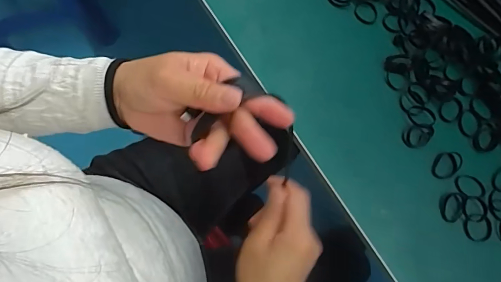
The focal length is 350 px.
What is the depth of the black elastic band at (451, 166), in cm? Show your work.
Opposite edges: (431, 165), (462, 165)
Actual size ~ 3.1 cm
Apparent size = 462 - 431 = 31 px
Distance from the camera = focal length * actual size / apparent size = 350 * 3.1 / 31 = 35.0 cm
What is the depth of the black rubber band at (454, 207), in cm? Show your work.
Opposite edges: (451, 192), (451, 222)
Actual size ~ 3.0 cm
Apparent size = 222 - 192 = 30 px
Distance from the camera = focal length * actual size / apparent size = 350 * 3.0 / 30 = 35.0 cm
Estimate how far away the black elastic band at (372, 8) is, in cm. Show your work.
Opposite edges: (353, 12), (377, 13)
Actual size ~ 2.6 cm
Apparent size = sqrt((377 - 353)**2 + (13 - 12)**2) = 24 px
Distance from the camera = focal length * actual size / apparent size = 350 * 2.6 / 24 = 37.9 cm
